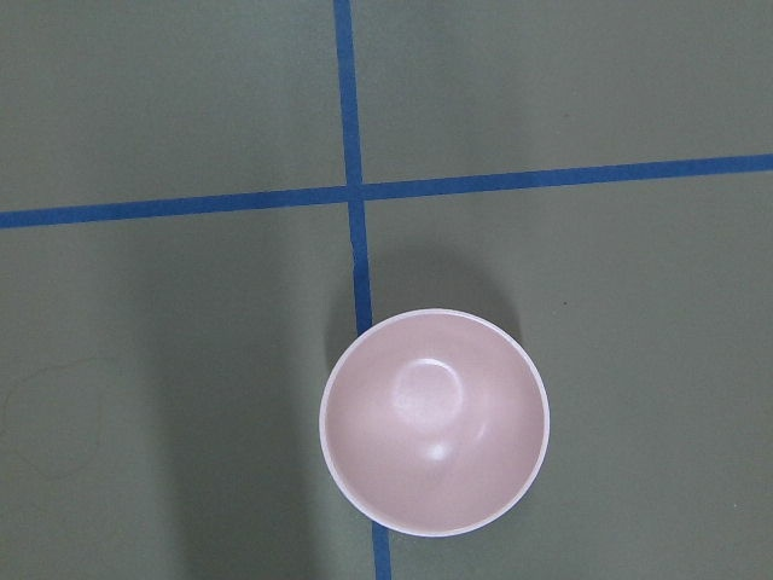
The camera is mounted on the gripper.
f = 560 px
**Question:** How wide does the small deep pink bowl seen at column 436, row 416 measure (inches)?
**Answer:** Approximately 4.8 in.

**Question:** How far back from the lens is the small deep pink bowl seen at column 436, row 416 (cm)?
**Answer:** Roughly 35.1 cm from the viewpoint.

